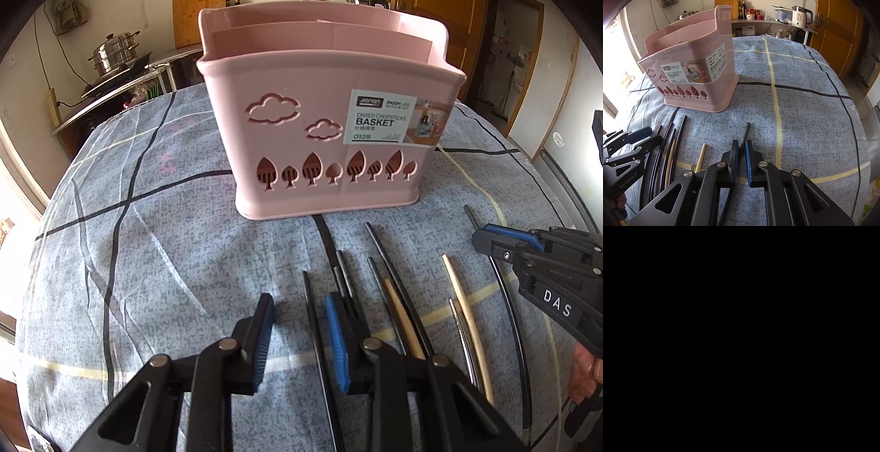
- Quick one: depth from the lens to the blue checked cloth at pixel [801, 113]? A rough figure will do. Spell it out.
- One hundred forty-four millimetres
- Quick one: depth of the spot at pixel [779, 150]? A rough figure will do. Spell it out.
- One hundred nineteen millimetres
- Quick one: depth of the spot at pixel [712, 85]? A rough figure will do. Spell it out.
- One hundred twenty-three millimetres
